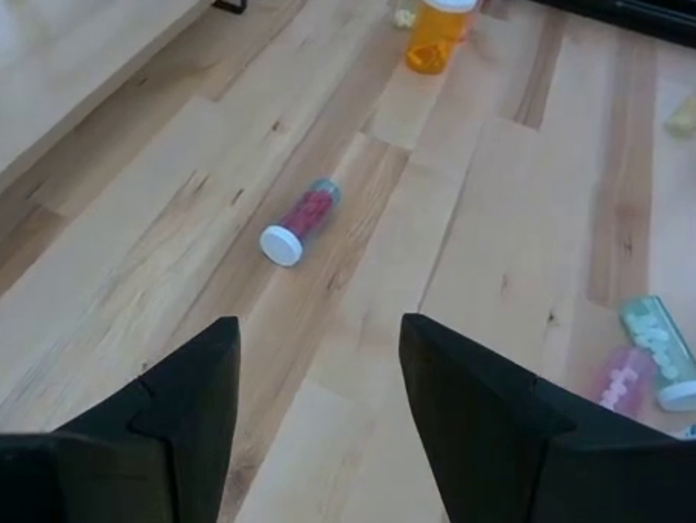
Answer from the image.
Were the wrist camera rolled upside down about its lens axis, would the pink bottle located at (629, 368) show up to the left or right of the red vial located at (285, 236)? Answer: Left
In a mirrored, selfie-style preview of this shot, which way from the red vial is the pink bottle located at (629, 368): left or right? Answer: Left
With scissors working up from the picture's bottom, which of the red vial or the pink bottle located at (629, 368) do they reach first? Answer: The pink bottle
